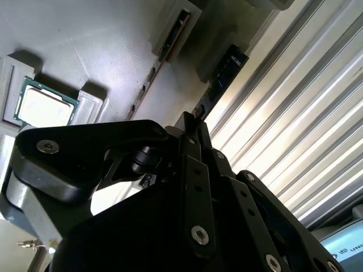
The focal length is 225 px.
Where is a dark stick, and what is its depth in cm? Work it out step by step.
Location: (225, 67)
Opposite edges: (194, 114), (240, 51)
Apparent size = sqrt((240 - 194)^2 + (114 - 51)^2) = 78 px
Actual size: about 5.0 cm
Depth = focal length * actual size / apparent size = 225 * 5.0 / 78 = 14.4 cm
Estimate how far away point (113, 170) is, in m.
0.097
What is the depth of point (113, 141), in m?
0.092
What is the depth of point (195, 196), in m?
0.076
